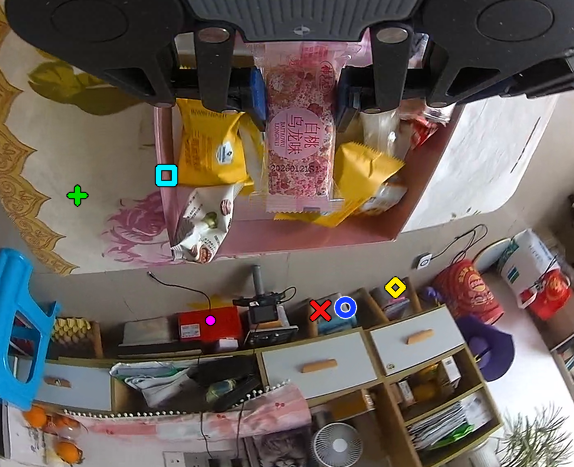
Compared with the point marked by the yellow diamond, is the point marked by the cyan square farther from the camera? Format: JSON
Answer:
{"estimate": false}
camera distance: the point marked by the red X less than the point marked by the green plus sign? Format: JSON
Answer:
{"estimate": false}
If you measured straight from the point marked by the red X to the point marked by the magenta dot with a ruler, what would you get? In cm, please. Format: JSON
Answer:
{"estimate_cm": 42.0}
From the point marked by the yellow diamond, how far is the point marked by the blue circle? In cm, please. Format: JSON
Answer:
{"estimate_cm": 25.9}
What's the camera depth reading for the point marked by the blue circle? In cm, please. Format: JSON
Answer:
{"estimate_cm": 115.6}
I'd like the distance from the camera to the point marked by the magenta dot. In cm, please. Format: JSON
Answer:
{"estimate_cm": 104.7}
